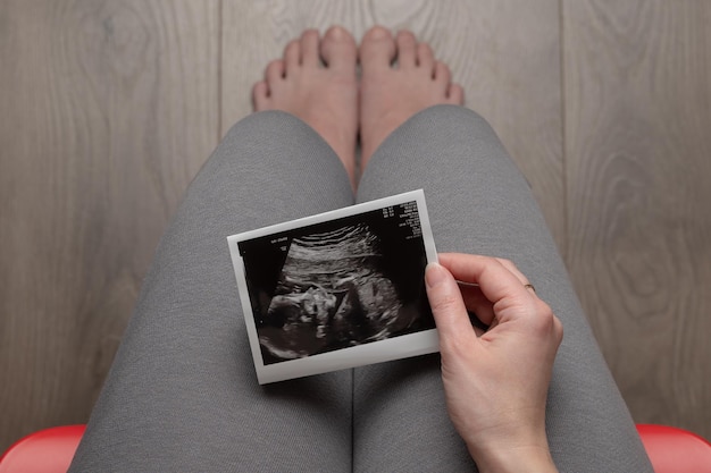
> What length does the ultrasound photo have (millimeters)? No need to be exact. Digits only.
103
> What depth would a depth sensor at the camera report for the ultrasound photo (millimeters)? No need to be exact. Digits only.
529
